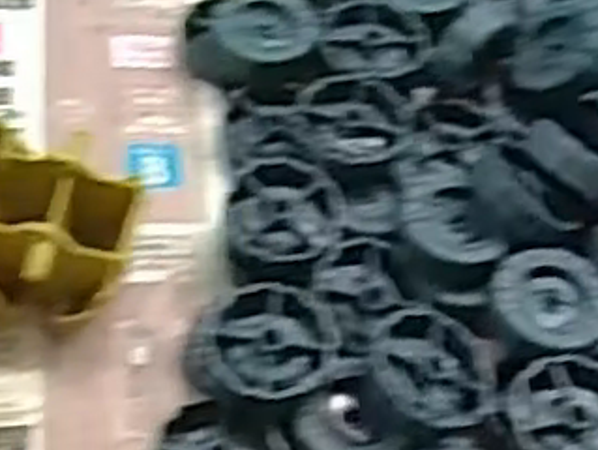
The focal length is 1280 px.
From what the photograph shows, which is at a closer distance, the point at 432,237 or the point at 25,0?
the point at 432,237

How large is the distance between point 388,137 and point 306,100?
33 mm

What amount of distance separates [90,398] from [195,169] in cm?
9.9

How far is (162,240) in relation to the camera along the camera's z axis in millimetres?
446

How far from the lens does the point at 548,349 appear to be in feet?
1.37

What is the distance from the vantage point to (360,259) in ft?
1.41

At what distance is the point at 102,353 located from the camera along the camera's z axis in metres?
0.42

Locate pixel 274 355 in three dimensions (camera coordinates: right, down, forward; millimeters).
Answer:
(-8, 40, 401)

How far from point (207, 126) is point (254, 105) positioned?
20 mm

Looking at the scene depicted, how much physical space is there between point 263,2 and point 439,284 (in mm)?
129

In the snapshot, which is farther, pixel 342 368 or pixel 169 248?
pixel 169 248

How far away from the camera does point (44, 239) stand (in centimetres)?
38.7

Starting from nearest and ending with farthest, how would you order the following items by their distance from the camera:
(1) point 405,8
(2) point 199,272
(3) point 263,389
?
(3) point 263,389 < (2) point 199,272 < (1) point 405,8

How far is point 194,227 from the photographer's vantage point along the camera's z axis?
1.476 feet

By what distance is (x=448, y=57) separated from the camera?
0.47 meters

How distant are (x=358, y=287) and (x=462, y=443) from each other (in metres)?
0.06

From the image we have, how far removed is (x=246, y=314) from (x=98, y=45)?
0.471ft

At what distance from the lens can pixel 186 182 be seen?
463 millimetres

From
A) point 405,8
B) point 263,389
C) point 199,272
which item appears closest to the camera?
point 263,389

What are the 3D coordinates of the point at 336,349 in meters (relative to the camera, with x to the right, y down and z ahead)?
(0.012, 0.039, 0.404)

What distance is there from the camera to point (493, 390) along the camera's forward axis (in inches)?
16.18

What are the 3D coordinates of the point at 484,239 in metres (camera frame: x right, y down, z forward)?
(0.062, 0.005, 0.437)
